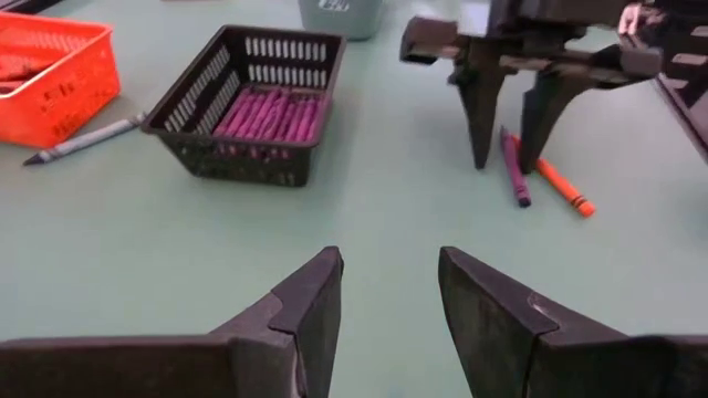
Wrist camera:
Prompt: Range to pixel (95,59) (mm)? A rough figure will do. Just the number.
Response: 290

Prompt: Range to pixel (127,196) (mm)? A rough figure will do. Just the number.
Response: 249

Prompt: Range to pixel (330,155) (mm)? A rough figure will do. Just the number.
Response: 298

